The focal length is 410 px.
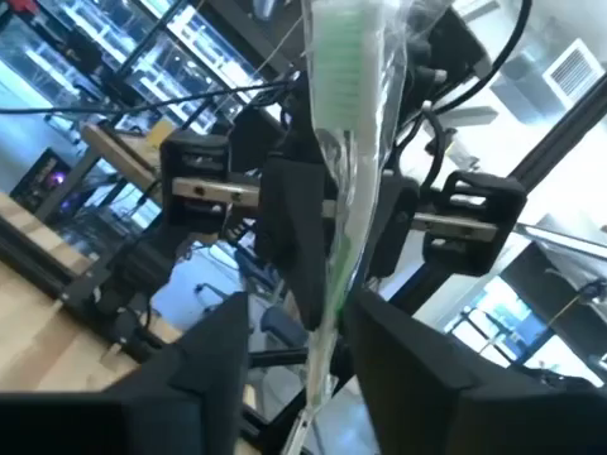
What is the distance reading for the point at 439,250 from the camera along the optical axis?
0.238 metres

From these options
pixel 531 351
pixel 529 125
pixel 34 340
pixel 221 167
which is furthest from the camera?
pixel 531 351

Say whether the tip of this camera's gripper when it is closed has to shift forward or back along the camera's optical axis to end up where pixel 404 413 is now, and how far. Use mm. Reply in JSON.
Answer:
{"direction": "back", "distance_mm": 35}

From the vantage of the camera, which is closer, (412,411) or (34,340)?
(412,411)

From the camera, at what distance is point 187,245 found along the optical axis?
0.617 m

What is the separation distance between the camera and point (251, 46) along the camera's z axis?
13.329ft

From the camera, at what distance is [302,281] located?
164 mm

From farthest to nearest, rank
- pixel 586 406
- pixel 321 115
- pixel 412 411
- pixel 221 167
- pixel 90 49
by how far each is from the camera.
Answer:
pixel 90 49 → pixel 221 167 → pixel 321 115 → pixel 412 411 → pixel 586 406

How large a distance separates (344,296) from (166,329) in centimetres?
70.3

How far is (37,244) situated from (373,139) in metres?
0.681

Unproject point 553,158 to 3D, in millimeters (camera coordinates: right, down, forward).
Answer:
(384, -107, 668)

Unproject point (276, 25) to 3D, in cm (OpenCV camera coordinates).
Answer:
(-28.2, -203.3, 412.1)

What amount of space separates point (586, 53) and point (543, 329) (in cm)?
288.2

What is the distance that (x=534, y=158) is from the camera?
26.45 inches

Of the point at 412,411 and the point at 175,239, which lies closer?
the point at 412,411

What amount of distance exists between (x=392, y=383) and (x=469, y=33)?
0.749 feet

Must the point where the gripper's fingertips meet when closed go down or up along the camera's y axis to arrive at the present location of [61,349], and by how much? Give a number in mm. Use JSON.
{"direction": "down", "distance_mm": 141}

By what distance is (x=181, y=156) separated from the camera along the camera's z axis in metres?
0.212

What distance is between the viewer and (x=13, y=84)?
365.9cm

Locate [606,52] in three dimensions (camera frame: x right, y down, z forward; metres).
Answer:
(1.785, -1.038, 2.594)

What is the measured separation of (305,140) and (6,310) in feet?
1.588

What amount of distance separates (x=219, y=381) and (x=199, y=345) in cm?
1.0

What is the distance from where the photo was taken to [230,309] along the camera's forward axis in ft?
0.298

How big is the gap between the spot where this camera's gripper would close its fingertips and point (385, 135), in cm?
4.9

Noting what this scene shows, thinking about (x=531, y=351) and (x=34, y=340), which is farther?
(x=531, y=351)

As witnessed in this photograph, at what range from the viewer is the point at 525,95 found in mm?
2819

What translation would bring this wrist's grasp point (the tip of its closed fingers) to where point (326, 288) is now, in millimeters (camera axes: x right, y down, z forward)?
(8, 2, 38)
